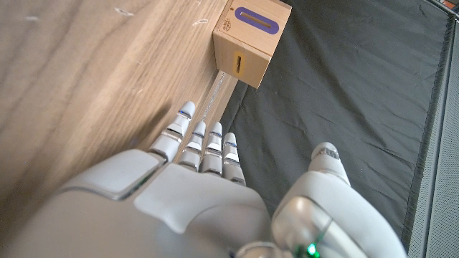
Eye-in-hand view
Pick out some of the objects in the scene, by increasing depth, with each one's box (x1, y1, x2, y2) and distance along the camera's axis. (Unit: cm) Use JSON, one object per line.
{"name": "wooden box", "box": [213, 0, 291, 88], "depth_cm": 22.3}
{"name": "black fabric sheet", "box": [222, 0, 448, 236], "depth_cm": 72.7}

